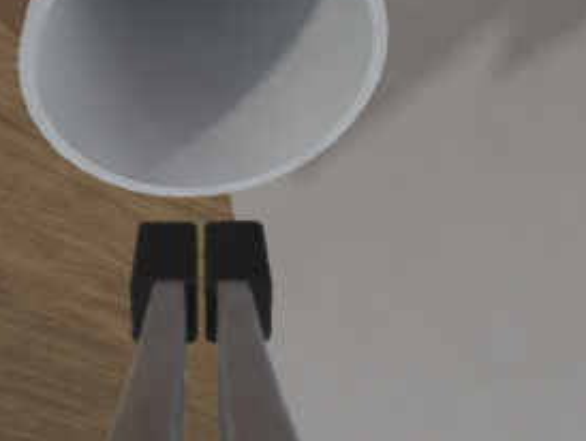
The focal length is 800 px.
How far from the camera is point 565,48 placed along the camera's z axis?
0.499 meters

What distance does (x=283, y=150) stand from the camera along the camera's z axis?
7.38 inches

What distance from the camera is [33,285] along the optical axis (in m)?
1.765

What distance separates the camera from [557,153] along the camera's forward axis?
47.7cm

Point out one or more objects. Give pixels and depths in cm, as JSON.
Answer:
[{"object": "cup", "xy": [193, 3], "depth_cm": 22.2}]

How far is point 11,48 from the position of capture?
1281 mm

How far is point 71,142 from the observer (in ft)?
0.553
